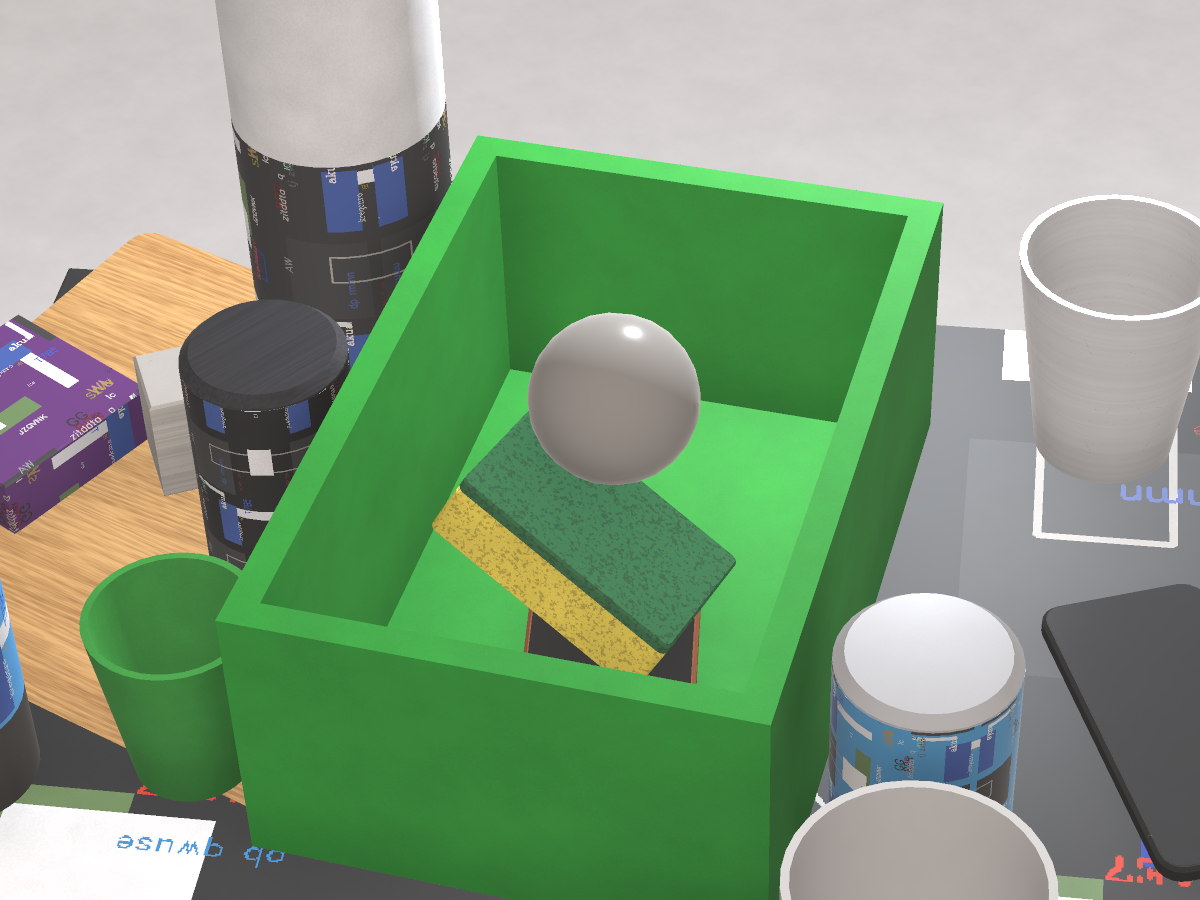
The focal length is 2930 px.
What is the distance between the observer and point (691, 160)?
9.240 feet

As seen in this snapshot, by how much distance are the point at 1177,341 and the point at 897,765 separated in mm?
276

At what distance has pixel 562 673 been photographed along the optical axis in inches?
39.42

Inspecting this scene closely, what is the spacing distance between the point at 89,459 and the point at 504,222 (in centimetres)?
20.5

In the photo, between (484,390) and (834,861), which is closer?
(834,861)

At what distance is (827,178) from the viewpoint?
2788 millimetres

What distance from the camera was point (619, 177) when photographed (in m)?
1.217

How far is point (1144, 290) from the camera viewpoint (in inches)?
49.09

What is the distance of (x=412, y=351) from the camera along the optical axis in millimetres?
1158

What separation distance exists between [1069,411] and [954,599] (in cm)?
22.1

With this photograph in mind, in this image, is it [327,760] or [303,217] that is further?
[303,217]

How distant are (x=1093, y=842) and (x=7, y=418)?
0.493 m

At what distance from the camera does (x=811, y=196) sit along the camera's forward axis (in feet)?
3.938

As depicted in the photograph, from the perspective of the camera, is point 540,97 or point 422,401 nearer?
point 422,401

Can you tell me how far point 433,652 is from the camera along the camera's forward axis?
1.011 metres

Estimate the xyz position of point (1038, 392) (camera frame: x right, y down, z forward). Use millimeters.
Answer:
(184, -24, 1230)

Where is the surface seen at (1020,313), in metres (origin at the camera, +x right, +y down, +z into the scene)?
(0.378, -0.123, 2.627)

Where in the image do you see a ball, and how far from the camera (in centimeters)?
(614, 399), 109.8 centimeters
